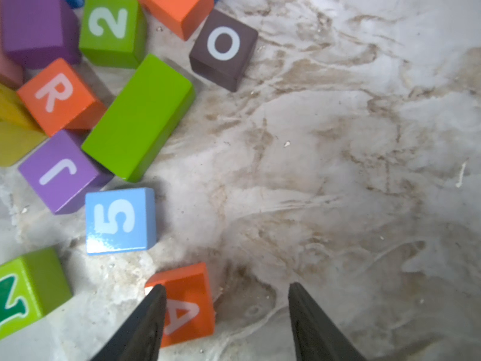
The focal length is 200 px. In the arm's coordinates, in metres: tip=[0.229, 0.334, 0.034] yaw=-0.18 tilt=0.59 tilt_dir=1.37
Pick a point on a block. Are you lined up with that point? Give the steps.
Block: pixel (191, 300)
Spot straight below the gripper: (229, 280)
Gap right in the image ≈ -0.019 m
Gap up in the image ≈ -0.003 m
Image right, in the arm's axes = (cos(yaw), sin(yaw)) = (cos(-0.18), sin(-0.18)) = (0.984, -0.179)
Image up, in the arm's axes = (-sin(yaw), cos(yaw)) = (0.179, 0.984)
Move = gap right · image right + gap up · image up = -0.019 · (0.984, -0.179) + (-0.003) · (0.179, 0.984) = (-0.019, 0.000) m
Goal = tip + move = (0.229, 0.334) + (-0.019, 0.000) = (0.210, 0.334) m
Distance to move = √((-0.019)² + 0.000²) = 0.019 m
Lined up (within 0.02 m)? 0.019 < 0.02, so yes
